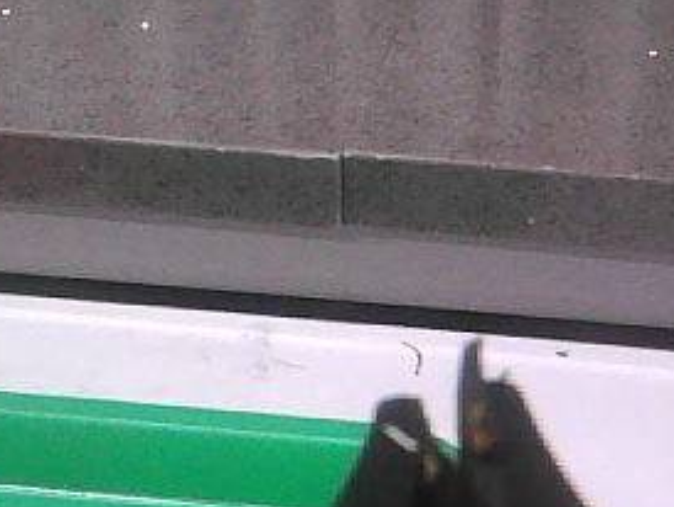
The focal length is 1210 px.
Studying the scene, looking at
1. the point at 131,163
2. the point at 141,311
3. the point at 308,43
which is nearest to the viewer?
the point at 131,163

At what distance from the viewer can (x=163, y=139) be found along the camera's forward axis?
1.897 ft

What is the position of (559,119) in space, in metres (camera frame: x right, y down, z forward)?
(0.111, -0.067, 0.597)

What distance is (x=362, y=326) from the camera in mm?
608

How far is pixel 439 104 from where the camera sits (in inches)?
24.13

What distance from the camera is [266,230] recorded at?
23.67 inches

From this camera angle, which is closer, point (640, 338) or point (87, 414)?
point (87, 414)

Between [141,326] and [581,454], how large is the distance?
0.23m

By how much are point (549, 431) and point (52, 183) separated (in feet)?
0.86

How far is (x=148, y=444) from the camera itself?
492mm

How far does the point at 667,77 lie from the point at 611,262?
0.13 meters

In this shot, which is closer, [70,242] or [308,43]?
[70,242]

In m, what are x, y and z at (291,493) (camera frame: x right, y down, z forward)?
(-0.017, 0.093, 0.487)

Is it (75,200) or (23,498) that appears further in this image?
(75,200)

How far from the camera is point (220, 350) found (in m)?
0.59

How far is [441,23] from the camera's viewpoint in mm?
724

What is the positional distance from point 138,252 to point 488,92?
197mm

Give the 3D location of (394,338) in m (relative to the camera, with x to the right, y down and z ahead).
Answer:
(0.029, 0.042, 0.600)

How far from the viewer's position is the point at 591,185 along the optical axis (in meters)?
0.54

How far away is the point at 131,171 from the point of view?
58.5cm

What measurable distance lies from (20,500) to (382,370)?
169 mm

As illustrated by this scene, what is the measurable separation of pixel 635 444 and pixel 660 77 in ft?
0.73

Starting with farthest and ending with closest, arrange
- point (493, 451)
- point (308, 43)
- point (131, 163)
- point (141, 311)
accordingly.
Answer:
point (308, 43) → point (141, 311) → point (131, 163) → point (493, 451)
